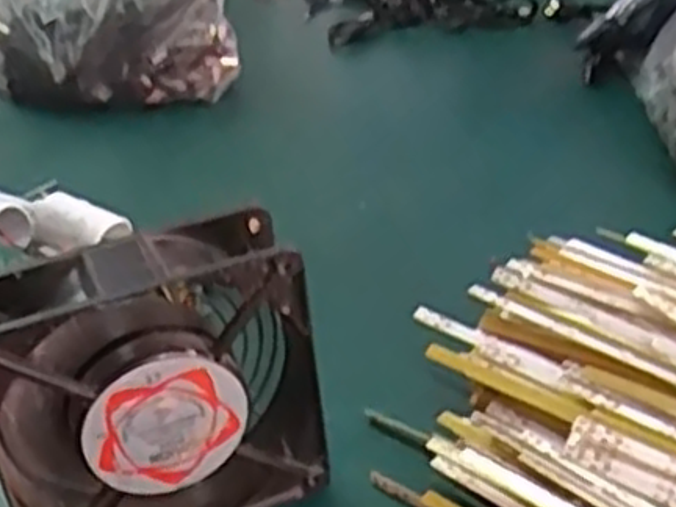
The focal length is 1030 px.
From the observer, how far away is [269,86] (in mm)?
788

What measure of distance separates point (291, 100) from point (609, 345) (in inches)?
16.45

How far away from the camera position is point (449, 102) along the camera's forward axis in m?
0.767

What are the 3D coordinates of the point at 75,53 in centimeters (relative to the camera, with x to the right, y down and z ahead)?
(-18.8, -14.3, 75.2)

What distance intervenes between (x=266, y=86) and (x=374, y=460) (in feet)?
1.370

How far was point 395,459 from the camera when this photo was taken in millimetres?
436

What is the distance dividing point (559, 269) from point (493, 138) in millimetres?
290

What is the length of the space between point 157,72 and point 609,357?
1.467ft

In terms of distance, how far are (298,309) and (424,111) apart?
41.1 centimetres

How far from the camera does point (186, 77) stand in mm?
752

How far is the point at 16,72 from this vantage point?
0.797 m

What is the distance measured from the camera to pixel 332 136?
0.743m

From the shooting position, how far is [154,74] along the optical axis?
75.0cm

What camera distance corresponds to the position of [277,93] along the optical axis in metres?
0.783

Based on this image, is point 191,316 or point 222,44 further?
point 222,44

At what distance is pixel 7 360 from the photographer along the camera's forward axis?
0.338 meters

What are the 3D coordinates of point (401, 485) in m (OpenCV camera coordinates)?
(0.026, 0.095, 0.415)

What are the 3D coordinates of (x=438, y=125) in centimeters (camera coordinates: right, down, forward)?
(7.3, -9.2, 74.6)

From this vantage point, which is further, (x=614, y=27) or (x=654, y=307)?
(x=614, y=27)

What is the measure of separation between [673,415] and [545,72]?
432 mm
